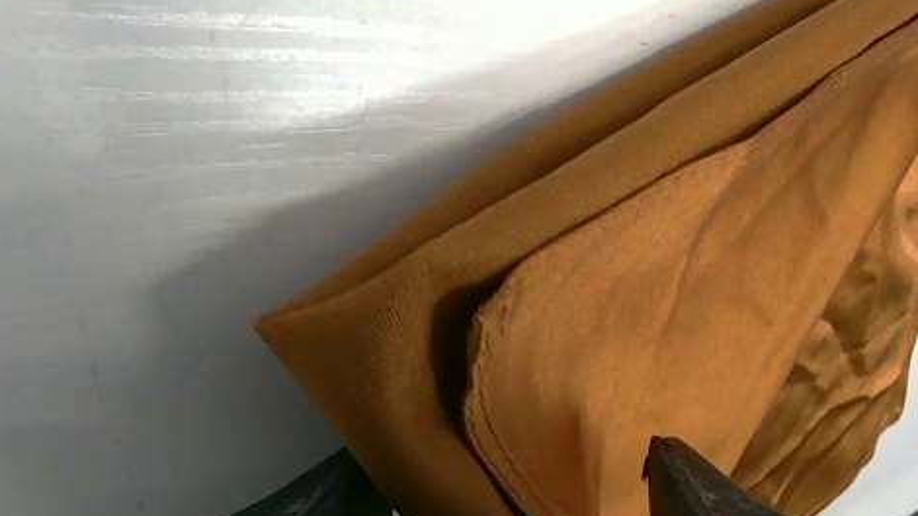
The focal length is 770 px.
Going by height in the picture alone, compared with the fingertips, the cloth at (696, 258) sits higher.
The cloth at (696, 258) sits 6.2 cm from the gripper's fingertips.
